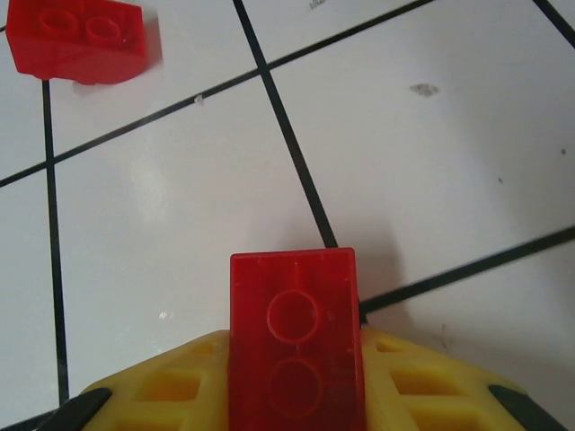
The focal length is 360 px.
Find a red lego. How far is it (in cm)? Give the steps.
Location: (296, 365)
Edges: (230, 339), (359, 339)
Size in the image = 359 − 230 = 129 px
Physical size ≈ 2.9 cm
Distance from the camera = focal length × physical size / size in the image = 360 × 2.9 / 129 = 8.1 cm
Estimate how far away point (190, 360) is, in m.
0.074
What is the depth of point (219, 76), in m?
0.146
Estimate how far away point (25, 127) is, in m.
0.162
